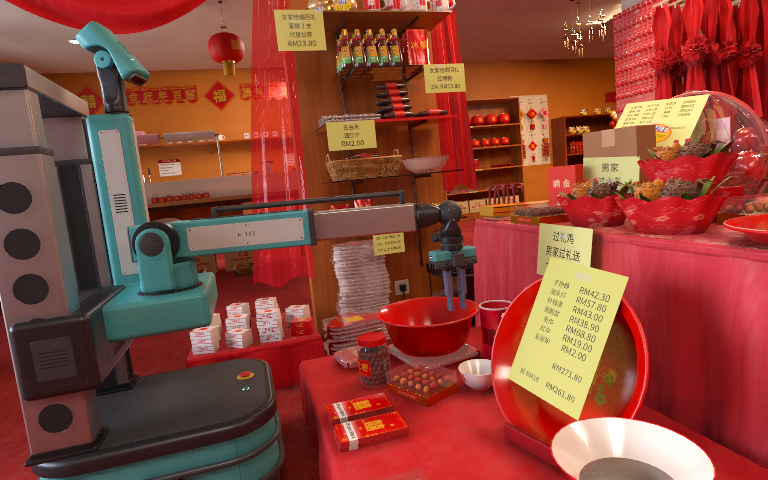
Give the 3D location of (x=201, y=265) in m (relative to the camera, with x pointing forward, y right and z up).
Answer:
(5.056, -1.933, -0.270)

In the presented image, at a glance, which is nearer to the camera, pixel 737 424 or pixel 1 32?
pixel 737 424

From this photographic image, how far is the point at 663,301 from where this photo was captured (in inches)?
45.34

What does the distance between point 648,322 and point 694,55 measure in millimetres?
2164

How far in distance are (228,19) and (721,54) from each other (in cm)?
456.9

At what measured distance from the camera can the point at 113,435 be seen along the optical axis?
112.1 cm

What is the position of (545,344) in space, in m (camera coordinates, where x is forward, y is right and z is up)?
(1.054, 0.357, -0.231)

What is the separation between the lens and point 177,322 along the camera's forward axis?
1169 millimetres

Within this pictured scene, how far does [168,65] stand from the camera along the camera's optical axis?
6.690m

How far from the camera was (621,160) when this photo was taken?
163.0cm

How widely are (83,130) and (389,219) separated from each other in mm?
878

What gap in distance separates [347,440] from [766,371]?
2.850 feet

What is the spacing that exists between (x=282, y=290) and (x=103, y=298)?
2717 mm

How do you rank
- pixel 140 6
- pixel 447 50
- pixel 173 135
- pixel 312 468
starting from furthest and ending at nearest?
pixel 173 135
pixel 447 50
pixel 140 6
pixel 312 468

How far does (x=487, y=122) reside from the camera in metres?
8.132

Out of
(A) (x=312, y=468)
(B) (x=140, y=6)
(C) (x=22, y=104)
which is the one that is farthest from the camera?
(B) (x=140, y=6)

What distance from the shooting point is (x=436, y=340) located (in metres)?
1.479

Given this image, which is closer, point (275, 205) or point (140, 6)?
point (275, 205)

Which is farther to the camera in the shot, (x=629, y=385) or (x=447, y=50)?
(x=447, y=50)

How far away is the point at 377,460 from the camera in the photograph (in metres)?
1.039

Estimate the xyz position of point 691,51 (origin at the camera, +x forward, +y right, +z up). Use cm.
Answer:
(264.5, 170.4, 104.4)

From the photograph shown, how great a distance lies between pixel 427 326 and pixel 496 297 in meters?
0.607

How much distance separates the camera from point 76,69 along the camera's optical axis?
645.3 cm
